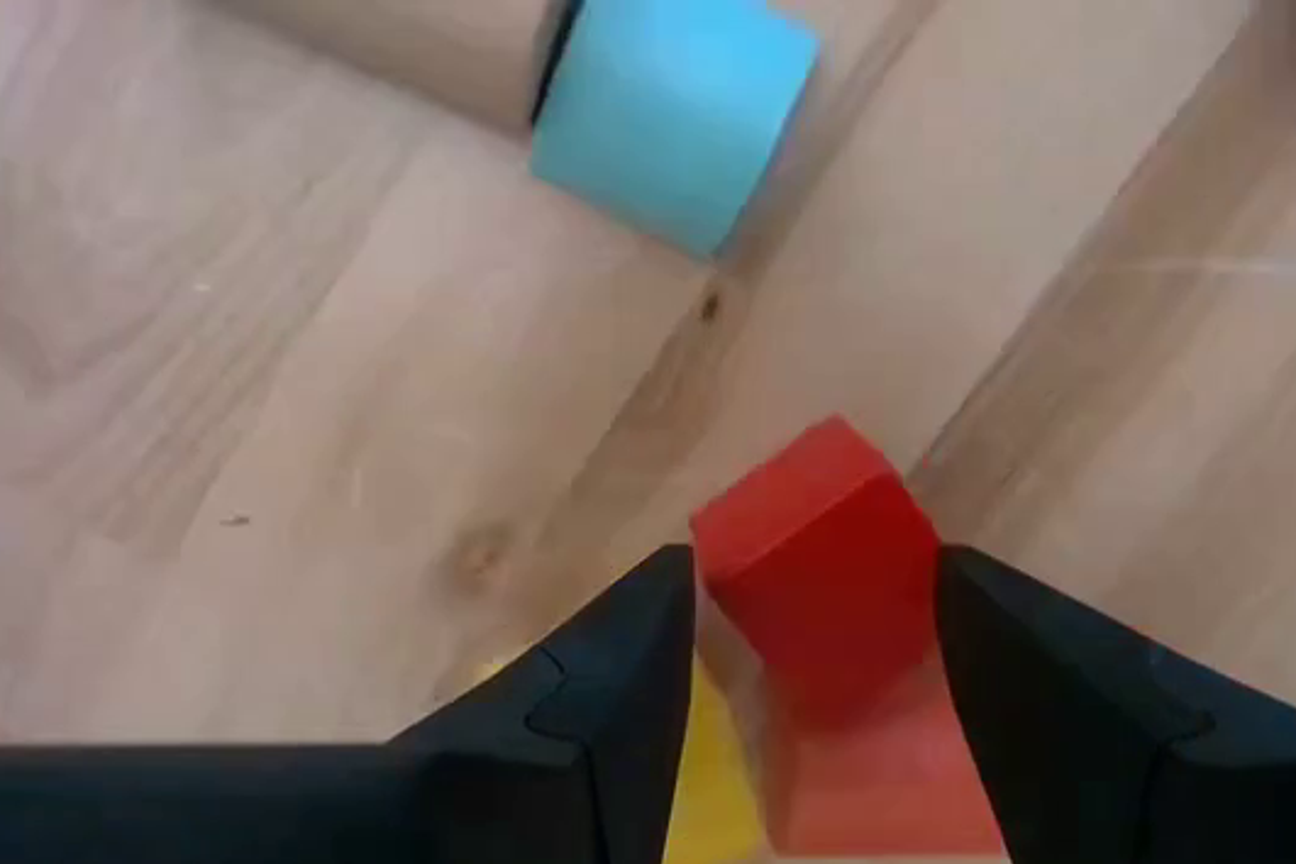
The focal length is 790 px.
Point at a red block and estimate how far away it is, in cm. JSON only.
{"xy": [816, 540], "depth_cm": 11.0}
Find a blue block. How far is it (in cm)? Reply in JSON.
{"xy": [682, 74], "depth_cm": 10.0}
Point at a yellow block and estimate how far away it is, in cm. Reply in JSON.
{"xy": [713, 828], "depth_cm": 14.6}
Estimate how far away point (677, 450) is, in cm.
13.0
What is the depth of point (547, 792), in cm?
5.1
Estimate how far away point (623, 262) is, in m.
0.121
